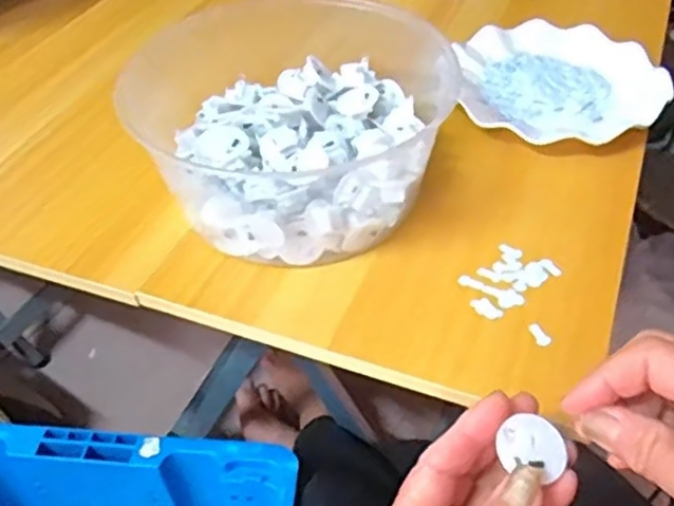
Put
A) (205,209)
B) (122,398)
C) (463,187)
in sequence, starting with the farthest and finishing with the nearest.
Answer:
(122,398) → (463,187) → (205,209)

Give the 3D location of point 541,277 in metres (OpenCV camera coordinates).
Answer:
(0.137, 0.016, 0.480)

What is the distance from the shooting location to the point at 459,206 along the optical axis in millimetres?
532

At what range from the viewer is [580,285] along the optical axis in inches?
18.71

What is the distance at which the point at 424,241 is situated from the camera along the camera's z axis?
50.7cm

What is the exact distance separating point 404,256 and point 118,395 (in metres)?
0.74

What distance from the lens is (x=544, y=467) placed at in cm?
32.9

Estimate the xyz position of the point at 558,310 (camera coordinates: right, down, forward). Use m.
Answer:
(0.142, 0.037, 0.460)

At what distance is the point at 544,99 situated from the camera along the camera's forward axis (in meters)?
0.62

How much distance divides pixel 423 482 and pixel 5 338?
94.6 centimetres

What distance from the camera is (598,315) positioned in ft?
1.50

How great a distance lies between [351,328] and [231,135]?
16.8 centimetres

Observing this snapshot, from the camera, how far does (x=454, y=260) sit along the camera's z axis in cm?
49.6

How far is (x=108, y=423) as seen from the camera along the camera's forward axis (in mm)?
1071

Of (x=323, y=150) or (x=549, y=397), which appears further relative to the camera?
(x=323, y=150)

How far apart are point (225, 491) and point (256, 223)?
1.085 ft

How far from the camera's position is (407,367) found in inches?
17.10

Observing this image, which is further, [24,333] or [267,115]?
[24,333]

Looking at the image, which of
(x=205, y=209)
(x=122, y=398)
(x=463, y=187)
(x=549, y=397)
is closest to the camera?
(x=549, y=397)

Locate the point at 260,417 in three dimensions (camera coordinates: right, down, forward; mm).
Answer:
(-102, 220, 965)

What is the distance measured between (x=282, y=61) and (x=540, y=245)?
0.27m

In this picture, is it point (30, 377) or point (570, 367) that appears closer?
point (570, 367)

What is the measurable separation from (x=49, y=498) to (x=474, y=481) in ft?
1.80
